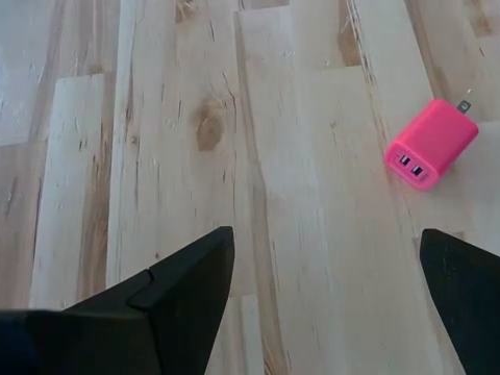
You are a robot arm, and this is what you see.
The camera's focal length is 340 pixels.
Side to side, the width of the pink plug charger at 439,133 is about 3.1 centimetres.
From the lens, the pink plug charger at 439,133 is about 18.6 centimetres away.
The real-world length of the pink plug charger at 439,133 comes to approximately 5.8 centimetres.
